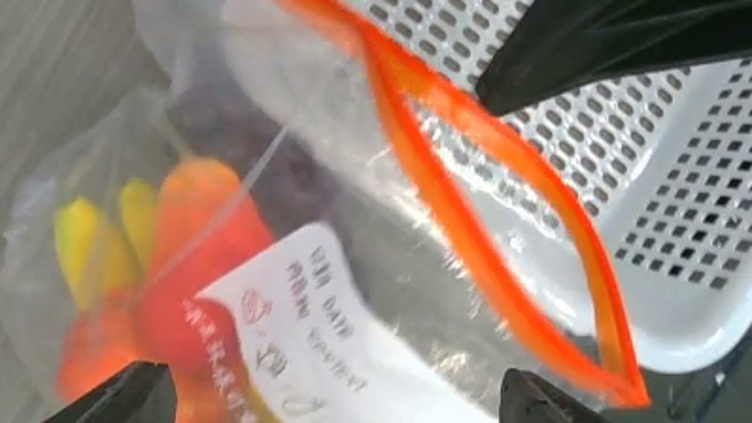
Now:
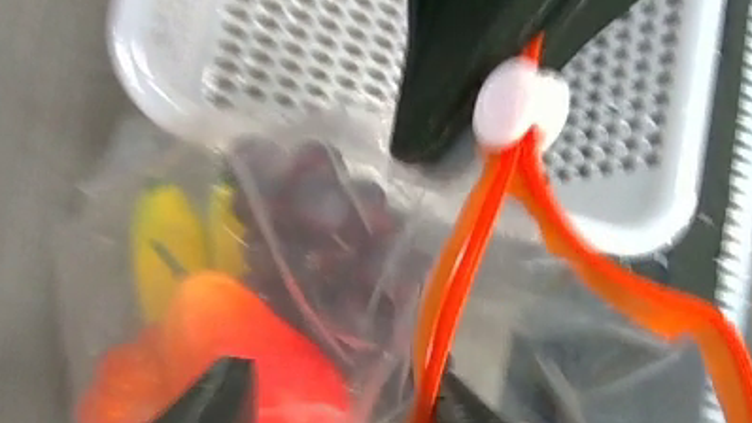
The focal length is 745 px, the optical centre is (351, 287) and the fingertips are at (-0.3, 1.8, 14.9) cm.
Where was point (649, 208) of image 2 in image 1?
[691, 330]
